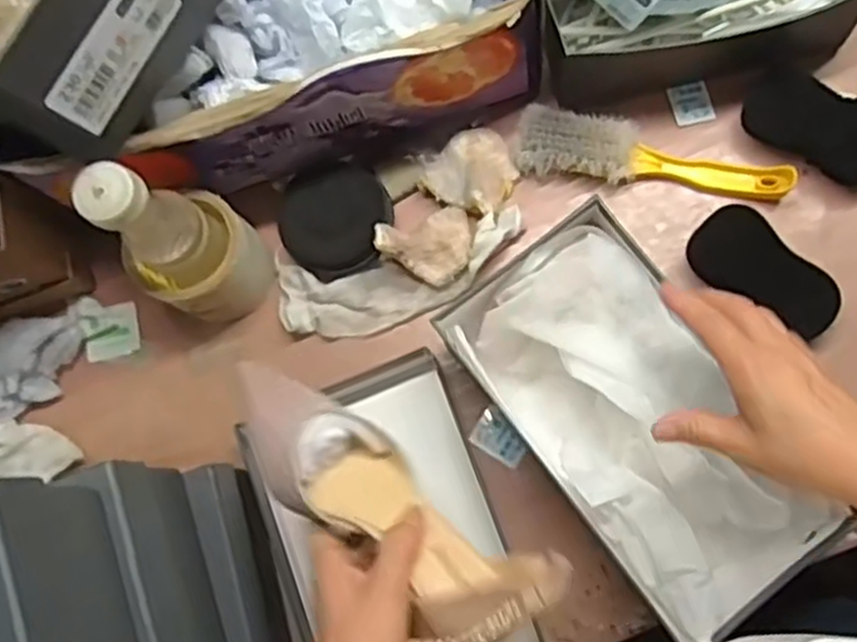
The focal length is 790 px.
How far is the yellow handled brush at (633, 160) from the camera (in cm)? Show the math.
Edges: (514, 137), (797, 178)
True size across the view ~ 24.0 cm
Apparent size = sqrt((797 - 514)**2 + (178 - 137)**2) = 286 px
Depth = focal length * true size / apparent size = 790 * 24.0 / 286 = 66.3 cm
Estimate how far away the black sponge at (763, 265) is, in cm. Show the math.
Edges: (702, 222), (825, 332)
True size across the view ~ 13.4 cm
Apparent size = sqrt((825 - 702)**2 + (332 - 222)**2) = 165 px
Depth = focal length * true size / apparent size = 790 * 13.4 / 165 = 64.2 cm
